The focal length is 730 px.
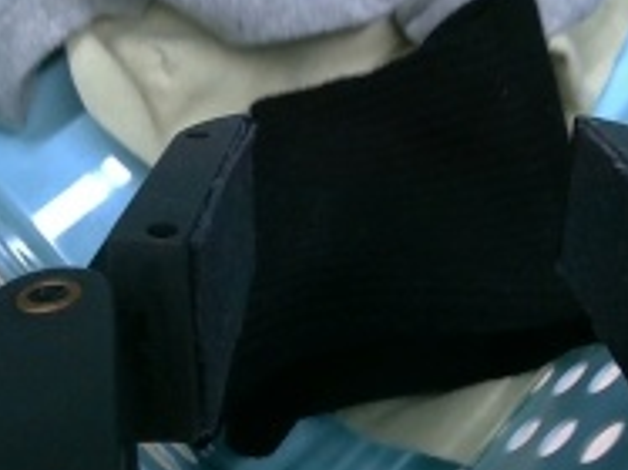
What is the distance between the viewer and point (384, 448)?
17.3 centimetres

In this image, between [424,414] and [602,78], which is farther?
[602,78]

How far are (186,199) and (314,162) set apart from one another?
85mm

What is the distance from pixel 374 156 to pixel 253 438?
67 mm

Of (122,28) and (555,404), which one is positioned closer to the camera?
(555,404)

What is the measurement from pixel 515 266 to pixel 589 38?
0.079 meters

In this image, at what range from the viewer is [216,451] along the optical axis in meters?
0.168

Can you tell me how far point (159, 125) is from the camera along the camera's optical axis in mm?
187

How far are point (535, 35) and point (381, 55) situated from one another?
4.5cm

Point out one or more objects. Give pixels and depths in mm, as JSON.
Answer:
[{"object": "black sock", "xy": [441, 75], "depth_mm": 165}, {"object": "cream sock", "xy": [156, 75], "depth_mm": 189}]

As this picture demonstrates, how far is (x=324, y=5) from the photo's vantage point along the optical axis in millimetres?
182

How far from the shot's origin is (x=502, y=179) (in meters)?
0.161

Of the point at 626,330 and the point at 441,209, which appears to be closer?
the point at 626,330

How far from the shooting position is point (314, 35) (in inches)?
7.33

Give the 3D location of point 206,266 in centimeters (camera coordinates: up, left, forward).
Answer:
(-0.3, 1.1, 7.9)

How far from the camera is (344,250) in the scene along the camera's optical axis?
0.514 feet

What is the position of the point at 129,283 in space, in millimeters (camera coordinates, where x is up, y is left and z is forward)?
(-5, 19, 77)

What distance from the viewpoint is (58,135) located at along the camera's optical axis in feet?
0.629
